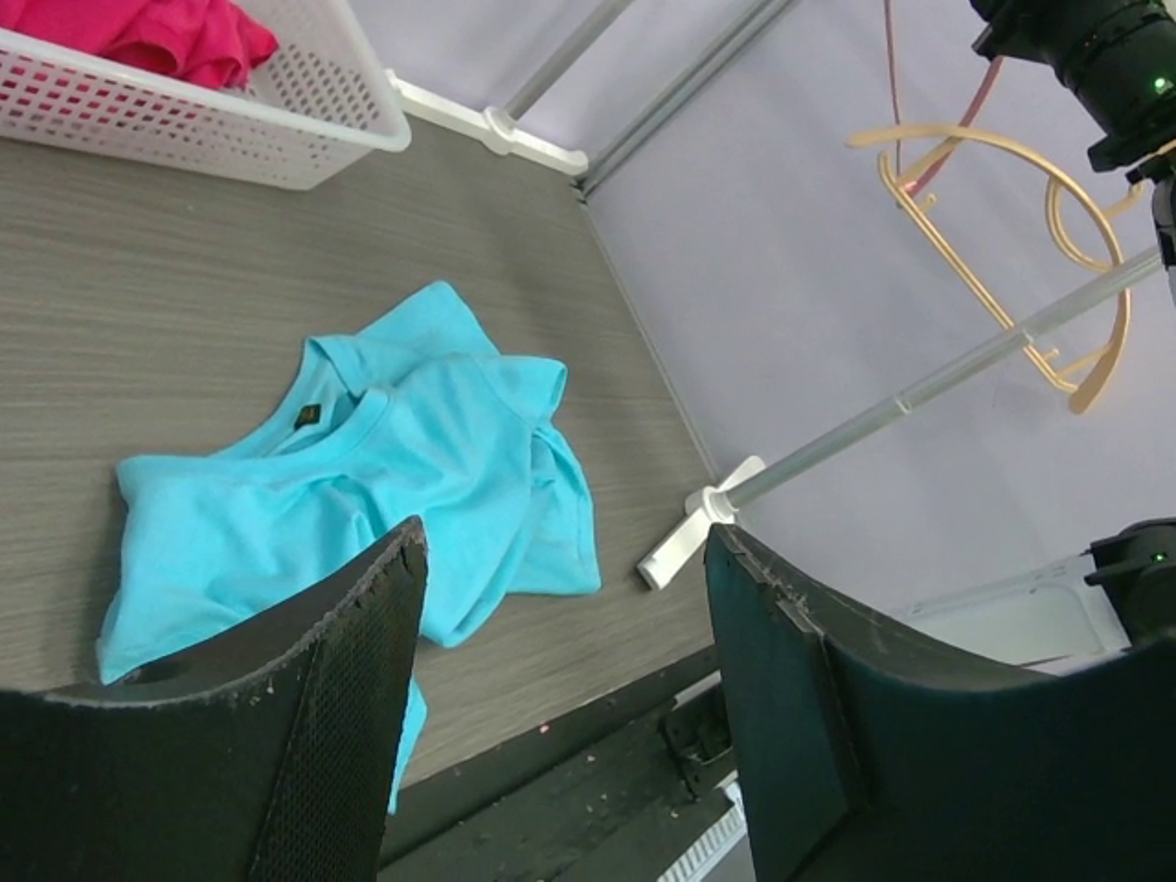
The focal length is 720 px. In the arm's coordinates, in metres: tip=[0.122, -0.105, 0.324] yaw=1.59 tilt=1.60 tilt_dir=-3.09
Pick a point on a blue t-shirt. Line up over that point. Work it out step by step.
Blue t-shirt: at (407, 418)
Spot straight below the gripper: (96, 835)
Error right in the image ≈ 0.078 m
Error up in the image ≈ 0.276 m
Image right, in the arm's axes = (cos(yaw), sin(yaw)) = (cos(1.59), sin(1.59)) = (-0.019, 1.000)
Image up, in the arm's axes = (-sin(yaw), cos(yaw)) = (-1.000, -0.019)
Move = error right × image right + error up × image up = 0.078 × (-0.019, 1.000) + 0.276 × (-1.000, -0.019) = (-0.277, 0.073) m
New position = tip + move = (0.122, -0.105) + (-0.277, 0.073) = (-0.155, -0.032) m
Length of the move = √((-0.277)² + 0.073²) = 0.286 m
Lined up before the move (within 0.02 m)? 0.286 ≥ 0.02, so no
